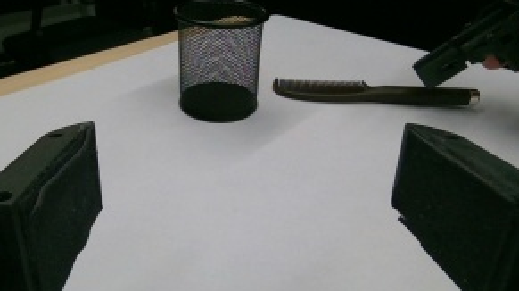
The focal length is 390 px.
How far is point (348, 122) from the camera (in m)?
0.395
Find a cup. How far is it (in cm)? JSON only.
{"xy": [220, 24], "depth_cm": 32.9}
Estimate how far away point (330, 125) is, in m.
0.387
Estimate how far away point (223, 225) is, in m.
0.269
